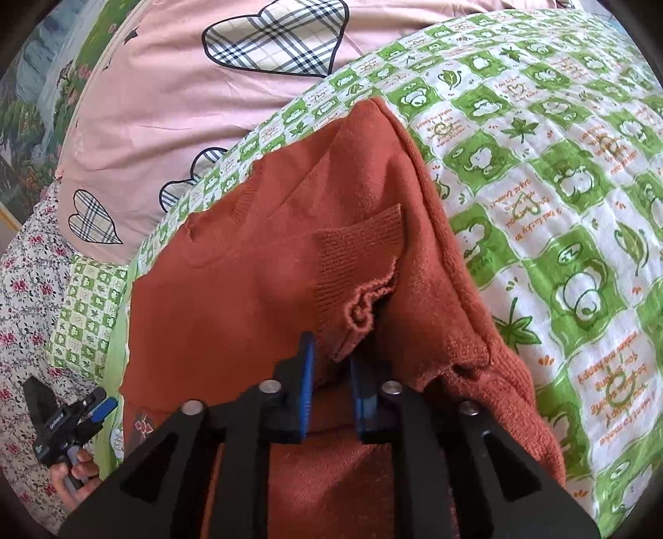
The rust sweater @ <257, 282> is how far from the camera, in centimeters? The camera is 17.4 centimeters from the rust sweater @ <257, 282>.
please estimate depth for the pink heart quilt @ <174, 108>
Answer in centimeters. 28.4 centimeters from the camera.
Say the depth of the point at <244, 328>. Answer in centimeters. About 16.6 centimeters from the camera.
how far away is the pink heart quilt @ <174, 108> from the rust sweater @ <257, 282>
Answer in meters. Roughly 0.347 meters.
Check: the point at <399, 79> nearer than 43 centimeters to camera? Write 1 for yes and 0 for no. 1
